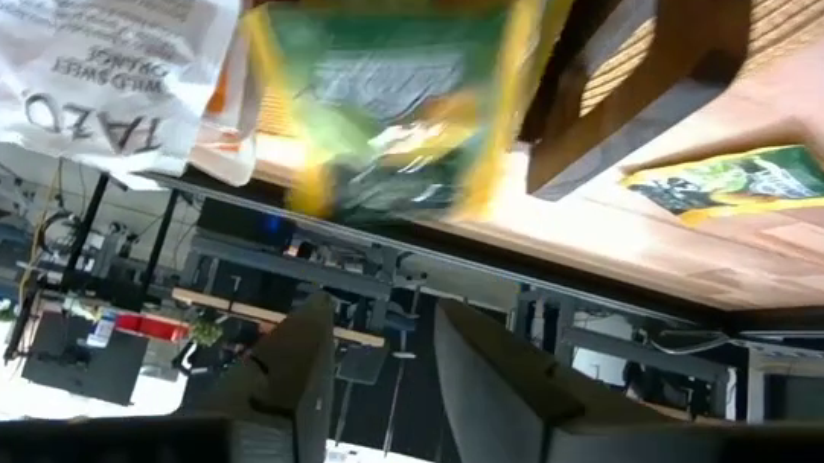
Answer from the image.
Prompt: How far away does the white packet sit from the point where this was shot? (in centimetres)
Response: 10.5 centimetres.

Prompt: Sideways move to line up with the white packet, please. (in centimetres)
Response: 6.3 centimetres to the left.

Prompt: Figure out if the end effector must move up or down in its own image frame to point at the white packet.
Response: Up.

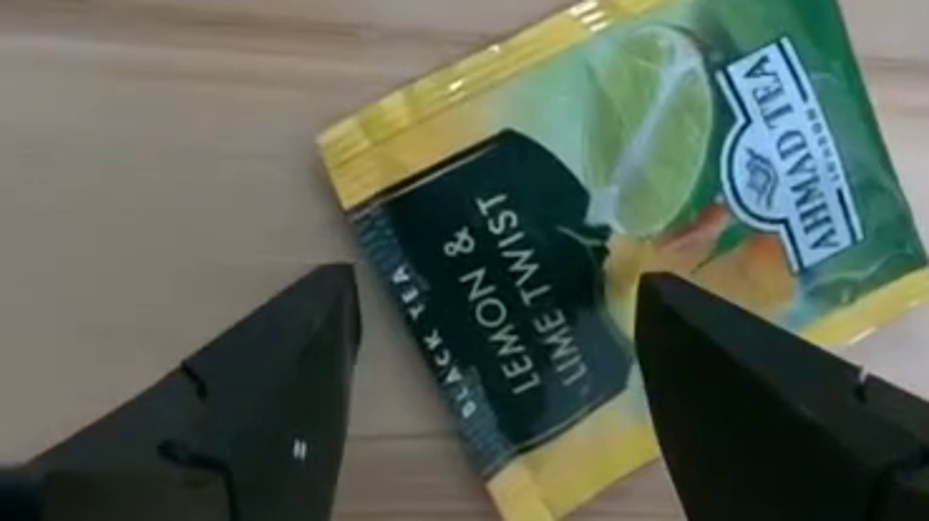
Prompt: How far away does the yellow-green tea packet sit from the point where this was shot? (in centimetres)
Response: 11.6 centimetres.

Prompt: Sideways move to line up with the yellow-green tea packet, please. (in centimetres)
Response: 1.8 centimetres to the right.

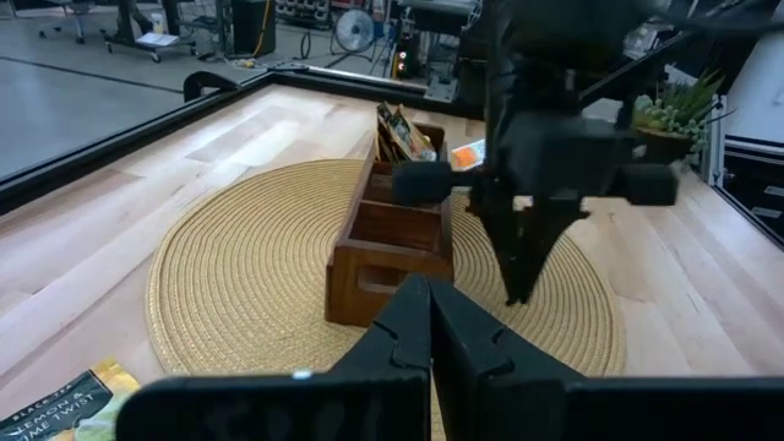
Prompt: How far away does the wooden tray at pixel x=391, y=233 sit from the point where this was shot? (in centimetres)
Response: 29.5 centimetres.

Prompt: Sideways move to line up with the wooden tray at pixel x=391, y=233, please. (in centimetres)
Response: 1.4 centimetres to the left.

